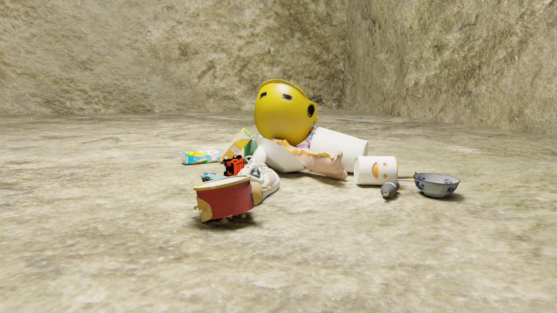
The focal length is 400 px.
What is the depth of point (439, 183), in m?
1.020
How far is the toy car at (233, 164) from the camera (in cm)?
118.1
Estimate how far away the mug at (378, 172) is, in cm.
111.6
